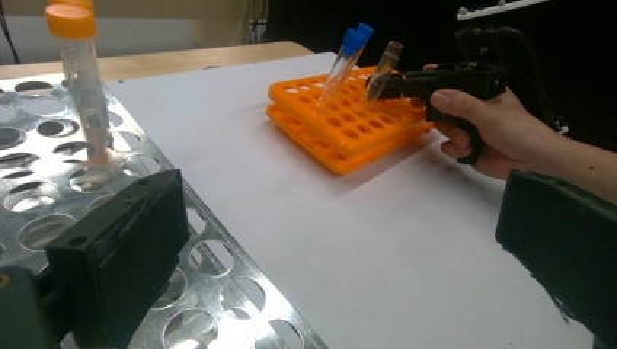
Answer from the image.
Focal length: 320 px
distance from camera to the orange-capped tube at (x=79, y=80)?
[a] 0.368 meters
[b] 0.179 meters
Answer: [b] 0.179 meters
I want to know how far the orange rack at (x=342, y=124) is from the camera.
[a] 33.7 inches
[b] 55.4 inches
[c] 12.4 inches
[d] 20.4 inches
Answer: [c] 12.4 inches
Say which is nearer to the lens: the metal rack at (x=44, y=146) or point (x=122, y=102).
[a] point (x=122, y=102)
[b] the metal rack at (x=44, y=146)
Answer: [b] the metal rack at (x=44, y=146)
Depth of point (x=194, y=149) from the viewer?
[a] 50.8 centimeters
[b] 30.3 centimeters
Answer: [b] 30.3 centimeters
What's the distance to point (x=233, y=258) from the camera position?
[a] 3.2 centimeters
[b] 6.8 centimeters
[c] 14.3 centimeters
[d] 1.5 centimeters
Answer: [c] 14.3 centimeters
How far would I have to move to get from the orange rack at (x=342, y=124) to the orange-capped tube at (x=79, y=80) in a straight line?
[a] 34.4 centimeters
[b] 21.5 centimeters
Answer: [b] 21.5 centimeters
